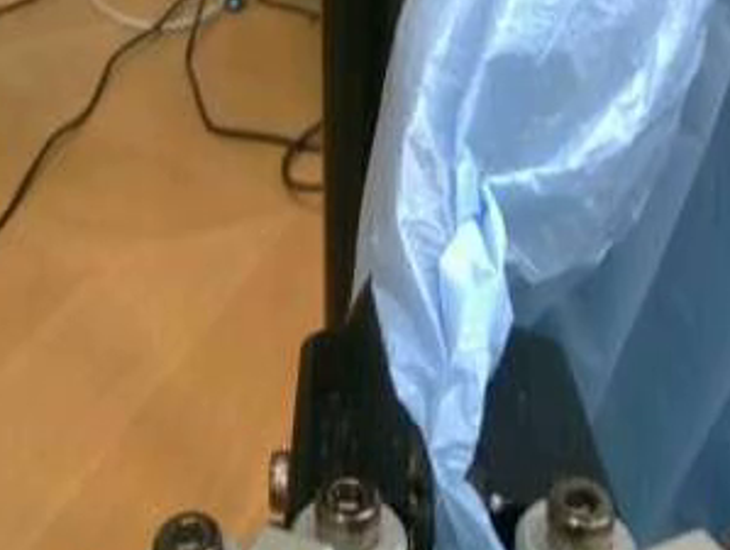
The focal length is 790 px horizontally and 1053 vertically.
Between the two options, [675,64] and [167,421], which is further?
[167,421]

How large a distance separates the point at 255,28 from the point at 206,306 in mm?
424

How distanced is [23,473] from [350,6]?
1.497ft

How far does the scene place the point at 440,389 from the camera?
9.7 centimetres

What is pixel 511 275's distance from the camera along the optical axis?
0.112m

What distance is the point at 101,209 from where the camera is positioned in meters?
0.858

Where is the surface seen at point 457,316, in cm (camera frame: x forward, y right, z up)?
(9.9, 1.2, -0.4)

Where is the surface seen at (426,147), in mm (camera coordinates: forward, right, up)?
(101, 8, 12)

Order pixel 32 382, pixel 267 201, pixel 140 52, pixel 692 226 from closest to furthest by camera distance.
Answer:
pixel 692 226 → pixel 32 382 → pixel 267 201 → pixel 140 52

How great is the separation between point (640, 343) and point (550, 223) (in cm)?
6.4

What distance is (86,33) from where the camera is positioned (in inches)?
42.84

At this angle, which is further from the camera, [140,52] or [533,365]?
[140,52]

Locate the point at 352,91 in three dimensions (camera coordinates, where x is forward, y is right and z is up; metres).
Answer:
(0.373, -0.006, 0.064)

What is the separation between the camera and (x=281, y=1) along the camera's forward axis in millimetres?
1127

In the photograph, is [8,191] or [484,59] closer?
[484,59]

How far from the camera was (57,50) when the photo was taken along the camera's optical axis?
106.7cm

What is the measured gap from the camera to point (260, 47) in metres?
1.048

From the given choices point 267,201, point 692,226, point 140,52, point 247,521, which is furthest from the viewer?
point 140,52

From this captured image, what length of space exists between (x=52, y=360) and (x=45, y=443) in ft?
0.252

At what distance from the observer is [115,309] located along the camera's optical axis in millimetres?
763

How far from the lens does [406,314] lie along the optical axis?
0.100 metres

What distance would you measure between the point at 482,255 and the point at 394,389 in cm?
1.7
